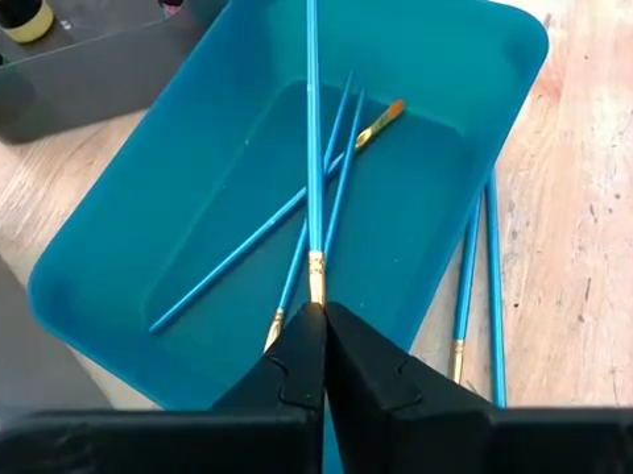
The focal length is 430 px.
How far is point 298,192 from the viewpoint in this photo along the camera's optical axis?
0.710 ft

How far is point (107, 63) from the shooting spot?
0.21 metres

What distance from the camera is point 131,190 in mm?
171

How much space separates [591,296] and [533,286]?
23mm

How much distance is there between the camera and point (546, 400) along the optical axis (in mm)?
179

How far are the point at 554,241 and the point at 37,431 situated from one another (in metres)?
0.21

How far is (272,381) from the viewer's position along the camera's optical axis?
0.213ft

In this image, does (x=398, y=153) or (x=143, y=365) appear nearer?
(x=143, y=365)

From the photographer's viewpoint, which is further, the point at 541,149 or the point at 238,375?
the point at 541,149

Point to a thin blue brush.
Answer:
(314,146)

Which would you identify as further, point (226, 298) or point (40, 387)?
point (226, 298)

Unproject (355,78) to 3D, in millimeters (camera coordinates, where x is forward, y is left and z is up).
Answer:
(228, -20, 84)

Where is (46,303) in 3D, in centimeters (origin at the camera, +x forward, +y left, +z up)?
(14.2, 9.5, -2.4)

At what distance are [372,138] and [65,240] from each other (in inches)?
6.04

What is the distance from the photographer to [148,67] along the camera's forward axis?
218 mm

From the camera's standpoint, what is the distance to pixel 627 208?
20.6 centimetres

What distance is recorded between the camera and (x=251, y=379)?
66mm

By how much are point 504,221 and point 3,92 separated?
25.7 centimetres
